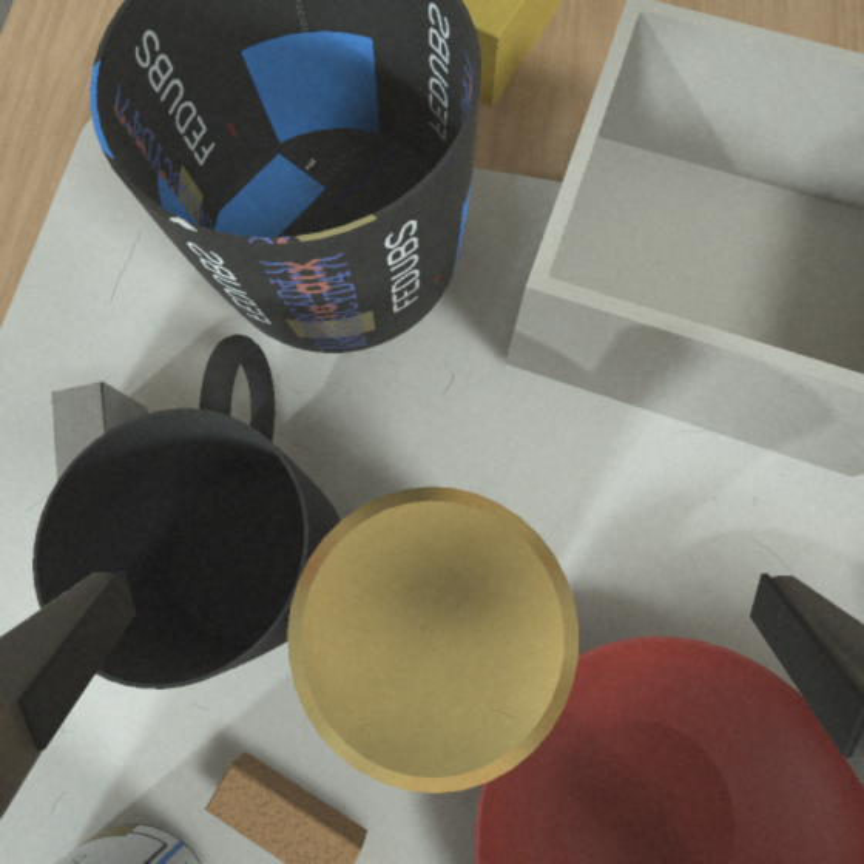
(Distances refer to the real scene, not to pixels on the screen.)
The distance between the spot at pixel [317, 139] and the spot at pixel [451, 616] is 25.6 cm.
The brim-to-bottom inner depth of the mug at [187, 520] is 8.3 cm.
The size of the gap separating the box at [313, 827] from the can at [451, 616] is 5.0 cm.
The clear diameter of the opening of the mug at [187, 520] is 7.7 cm.
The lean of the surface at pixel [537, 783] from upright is 59 deg.
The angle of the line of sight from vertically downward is 14 deg.
